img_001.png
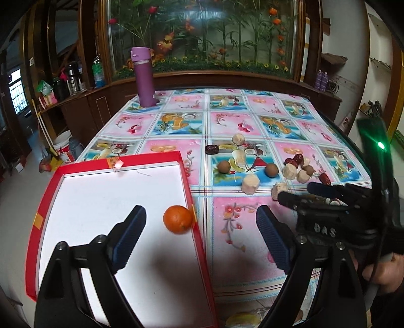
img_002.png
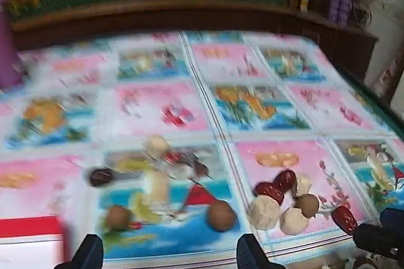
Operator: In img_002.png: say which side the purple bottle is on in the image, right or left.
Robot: right
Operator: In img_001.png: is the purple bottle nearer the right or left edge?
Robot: left
